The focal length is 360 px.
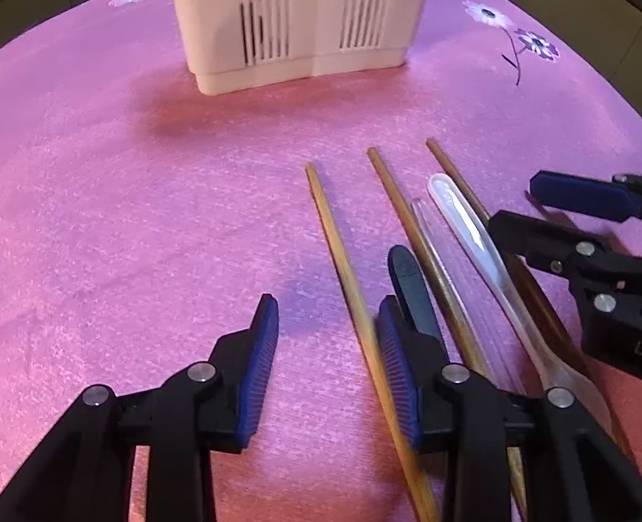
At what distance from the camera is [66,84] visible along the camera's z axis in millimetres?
184

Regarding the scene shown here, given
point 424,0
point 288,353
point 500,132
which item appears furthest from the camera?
point 500,132

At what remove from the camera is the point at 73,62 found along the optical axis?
0.195m

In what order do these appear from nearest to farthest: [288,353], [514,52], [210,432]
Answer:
1. [210,432]
2. [288,353]
3. [514,52]

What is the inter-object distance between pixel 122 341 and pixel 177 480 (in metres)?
0.087

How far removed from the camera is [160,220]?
14.5cm

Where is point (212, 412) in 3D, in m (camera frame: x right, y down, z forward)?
(-0.024, 0.034, 0.072)

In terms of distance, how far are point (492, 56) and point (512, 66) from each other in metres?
0.018

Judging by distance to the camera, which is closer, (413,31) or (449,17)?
(413,31)

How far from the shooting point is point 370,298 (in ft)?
0.449

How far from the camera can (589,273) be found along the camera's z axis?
93mm

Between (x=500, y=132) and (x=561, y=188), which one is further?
(x=500, y=132)

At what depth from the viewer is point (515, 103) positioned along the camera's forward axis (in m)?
0.196

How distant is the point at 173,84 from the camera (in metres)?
0.183

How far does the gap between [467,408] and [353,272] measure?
0.082m

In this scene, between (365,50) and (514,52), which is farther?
(514,52)

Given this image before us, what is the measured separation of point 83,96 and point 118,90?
0.093 ft

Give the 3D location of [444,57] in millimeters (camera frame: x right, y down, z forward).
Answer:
(88, -142, 211)

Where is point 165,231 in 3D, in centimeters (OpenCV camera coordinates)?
(-6.7, -1.1, 14.3)

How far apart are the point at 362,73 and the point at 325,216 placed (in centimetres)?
10.7

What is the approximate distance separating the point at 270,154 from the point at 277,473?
137 millimetres

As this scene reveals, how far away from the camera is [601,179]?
175 millimetres

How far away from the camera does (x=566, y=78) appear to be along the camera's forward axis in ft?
0.728
